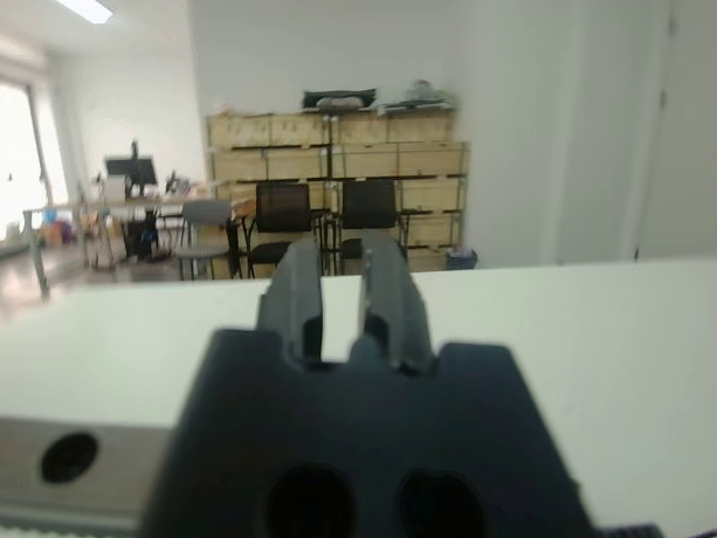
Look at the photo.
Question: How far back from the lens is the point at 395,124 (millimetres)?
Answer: The point at 395,124 sits about 2578 millimetres away.

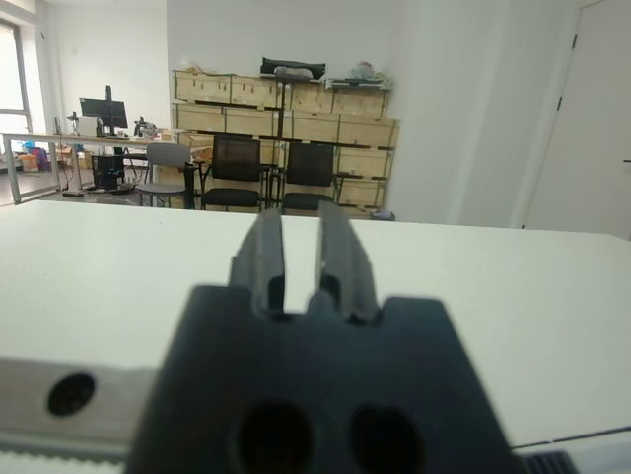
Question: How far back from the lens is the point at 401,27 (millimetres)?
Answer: The point at 401,27 sits about 2449 millimetres away.

